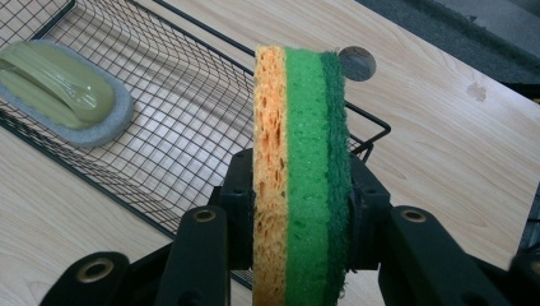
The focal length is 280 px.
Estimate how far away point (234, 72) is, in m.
0.322
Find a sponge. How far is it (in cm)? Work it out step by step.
Pixel: (301, 156)
Edge pixels: (254, 175), (349, 175)
Size in pixels = 349 − 254 = 95 px
True size ≈ 2.6 cm
Distance from the camera = focal length × true size ÷ size in pixels = 280 × 2.6 ÷ 95 = 7.7 cm
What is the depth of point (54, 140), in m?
0.284
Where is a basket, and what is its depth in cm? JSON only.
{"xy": [158, 168], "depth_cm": 28.4}
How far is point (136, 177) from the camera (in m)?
0.279
